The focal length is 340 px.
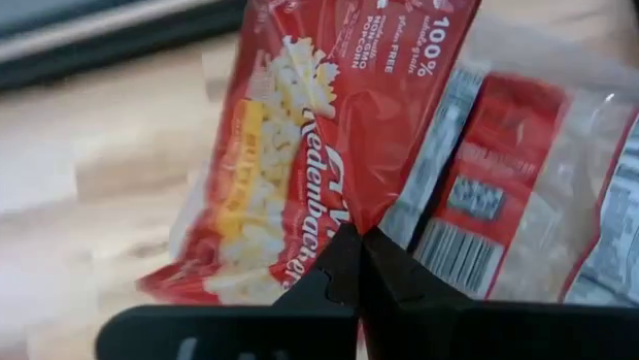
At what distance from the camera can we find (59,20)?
0.233 metres

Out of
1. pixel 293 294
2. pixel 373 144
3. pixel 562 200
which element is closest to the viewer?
pixel 293 294

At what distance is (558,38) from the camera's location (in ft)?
0.661

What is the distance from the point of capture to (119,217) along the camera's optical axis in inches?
8.29

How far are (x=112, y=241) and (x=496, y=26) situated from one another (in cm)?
27.7

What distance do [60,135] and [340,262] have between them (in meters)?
0.241

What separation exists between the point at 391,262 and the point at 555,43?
0.206 meters

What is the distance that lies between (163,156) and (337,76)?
149 millimetres

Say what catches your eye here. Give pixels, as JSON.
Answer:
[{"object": "red popcorn bag", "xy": [317, 138]}]

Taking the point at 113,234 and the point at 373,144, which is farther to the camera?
the point at 113,234

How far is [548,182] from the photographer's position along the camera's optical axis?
193mm

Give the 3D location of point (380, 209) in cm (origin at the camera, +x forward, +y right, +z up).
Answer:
(9.9, 1.8, -0.9)

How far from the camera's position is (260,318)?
0.111ft

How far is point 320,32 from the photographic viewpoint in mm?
104

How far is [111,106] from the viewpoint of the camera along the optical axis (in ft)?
0.722

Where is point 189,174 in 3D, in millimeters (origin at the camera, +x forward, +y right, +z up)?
(203, -80, 3)

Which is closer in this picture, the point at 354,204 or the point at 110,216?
the point at 354,204

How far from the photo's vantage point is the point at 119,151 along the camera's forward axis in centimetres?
21.5
